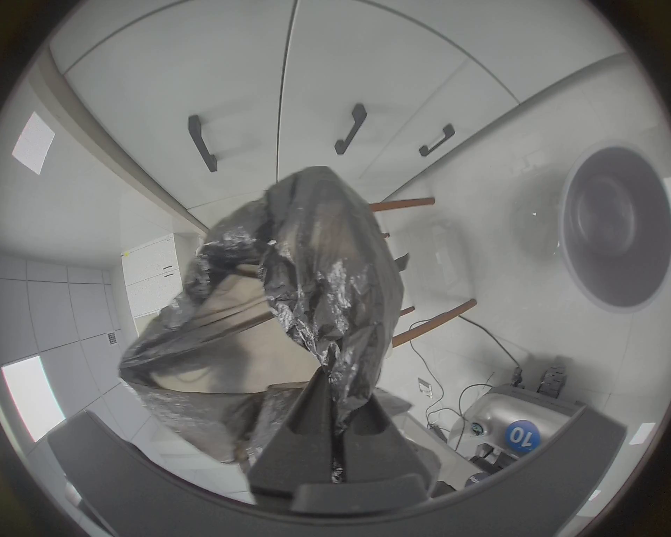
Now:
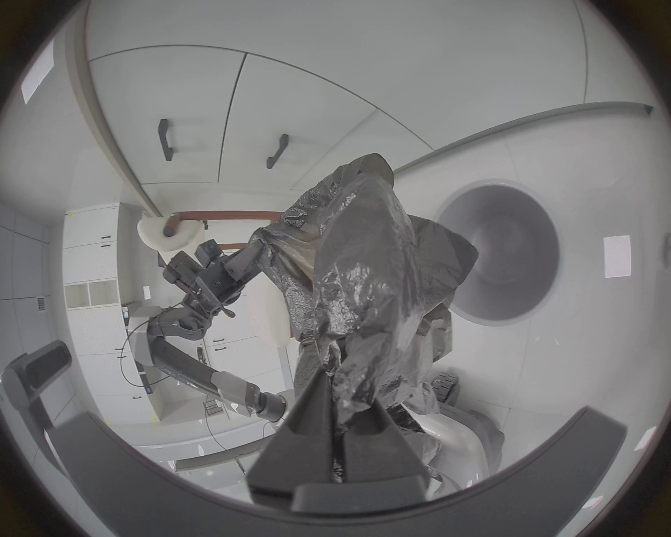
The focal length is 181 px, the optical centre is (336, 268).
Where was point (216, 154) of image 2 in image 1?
[272, 149]
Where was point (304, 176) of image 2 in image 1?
[377, 158]
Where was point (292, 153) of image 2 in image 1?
[367, 129]
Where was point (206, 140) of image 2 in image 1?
[257, 132]
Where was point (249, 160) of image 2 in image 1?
[312, 150]
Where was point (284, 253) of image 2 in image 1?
moved
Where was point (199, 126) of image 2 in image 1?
[244, 113]
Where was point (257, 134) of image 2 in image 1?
[322, 110]
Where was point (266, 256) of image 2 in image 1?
moved
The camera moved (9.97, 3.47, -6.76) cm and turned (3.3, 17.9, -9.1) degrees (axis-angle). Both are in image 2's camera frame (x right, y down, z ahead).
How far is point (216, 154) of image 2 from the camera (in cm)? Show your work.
Same point in image 1: (272, 149)
Lens distortion: too large to triangulate
Estimated depth ~ 30.4 cm
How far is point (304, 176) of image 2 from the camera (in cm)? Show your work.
Same point in image 1: (377, 158)
Lens distortion: too large to triangulate
Estimated depth ~ 48.2 cm
